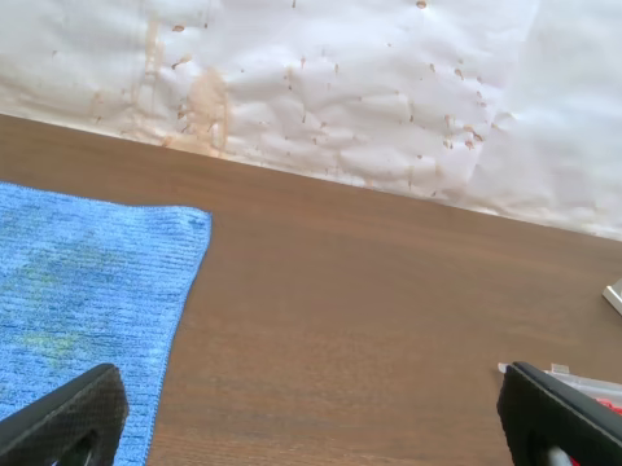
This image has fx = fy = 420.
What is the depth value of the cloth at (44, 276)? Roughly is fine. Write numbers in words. thirty-four centimetres
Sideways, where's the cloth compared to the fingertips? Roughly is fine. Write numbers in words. left twenty-two centimetres
